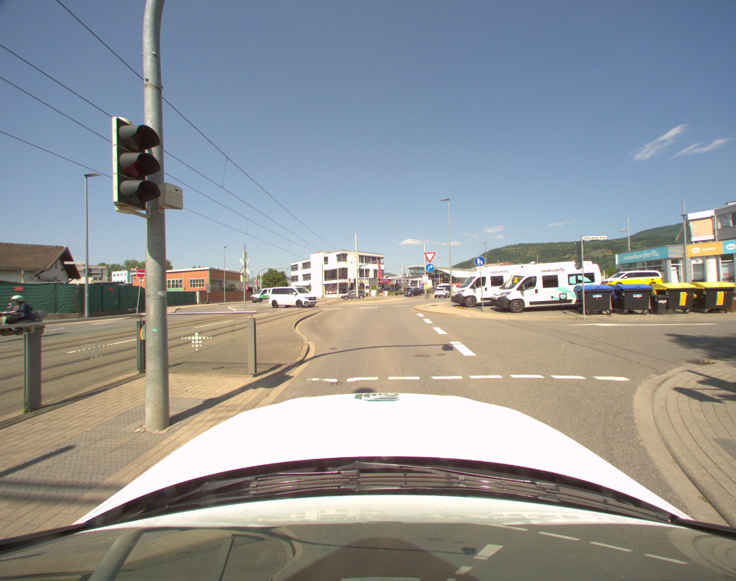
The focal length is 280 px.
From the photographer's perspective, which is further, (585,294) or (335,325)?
(585,294)

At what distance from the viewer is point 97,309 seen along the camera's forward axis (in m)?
18.8

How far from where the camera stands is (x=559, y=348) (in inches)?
265

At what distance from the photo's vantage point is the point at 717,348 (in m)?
6.37

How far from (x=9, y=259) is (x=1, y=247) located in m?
3.98

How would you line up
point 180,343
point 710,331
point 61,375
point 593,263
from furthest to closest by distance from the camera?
point 593,263, point 710,331, point 180,343, point 61,375

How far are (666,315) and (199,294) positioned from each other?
46950 millimetres

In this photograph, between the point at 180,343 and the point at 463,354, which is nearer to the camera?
the point at 463,354

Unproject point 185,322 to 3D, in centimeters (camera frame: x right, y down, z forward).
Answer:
(-947, 168, 1388)

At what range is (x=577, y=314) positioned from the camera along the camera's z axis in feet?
45.5

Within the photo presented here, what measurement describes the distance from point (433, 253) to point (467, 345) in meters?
12.3

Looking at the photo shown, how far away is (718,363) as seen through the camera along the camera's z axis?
17.6 feet

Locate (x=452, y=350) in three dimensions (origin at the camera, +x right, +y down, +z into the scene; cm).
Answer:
(194, 148, 672)

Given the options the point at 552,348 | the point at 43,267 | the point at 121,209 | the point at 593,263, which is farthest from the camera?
the point at 43,267

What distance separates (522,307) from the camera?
15.2 meters

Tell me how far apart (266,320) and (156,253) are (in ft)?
37.5

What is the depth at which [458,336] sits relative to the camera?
866 cm

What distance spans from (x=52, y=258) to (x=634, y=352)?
47.1 m

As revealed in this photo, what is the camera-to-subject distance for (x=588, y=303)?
13.4 meters

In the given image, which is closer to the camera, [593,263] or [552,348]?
[552,348]

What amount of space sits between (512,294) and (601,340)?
7.83 meters

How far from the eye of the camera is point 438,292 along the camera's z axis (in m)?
42.1

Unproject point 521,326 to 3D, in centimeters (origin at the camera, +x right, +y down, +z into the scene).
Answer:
(558, 141, 1034)
